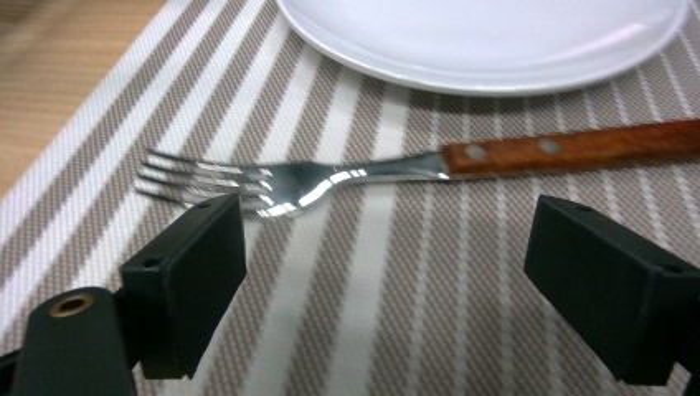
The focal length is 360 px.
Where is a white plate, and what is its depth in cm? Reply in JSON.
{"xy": [486, 40], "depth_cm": 17.1}
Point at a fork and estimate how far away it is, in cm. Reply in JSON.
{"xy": [413, 170], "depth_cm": 13.1}
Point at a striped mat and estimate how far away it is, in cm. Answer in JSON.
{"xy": [347, 330], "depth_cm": 10.7}
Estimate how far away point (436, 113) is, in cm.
15.3
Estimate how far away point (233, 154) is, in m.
0.147
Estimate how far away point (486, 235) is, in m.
0.121
